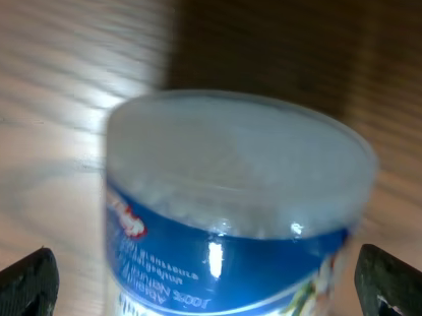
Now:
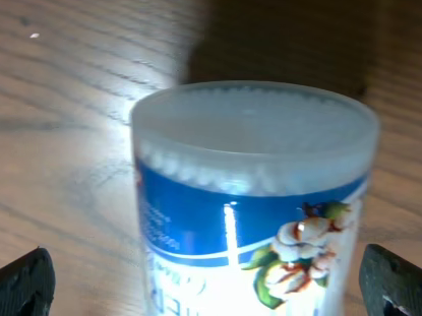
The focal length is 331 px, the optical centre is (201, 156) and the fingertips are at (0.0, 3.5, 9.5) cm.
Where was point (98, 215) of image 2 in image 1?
[30, 220]
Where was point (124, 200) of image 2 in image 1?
[61, 203]
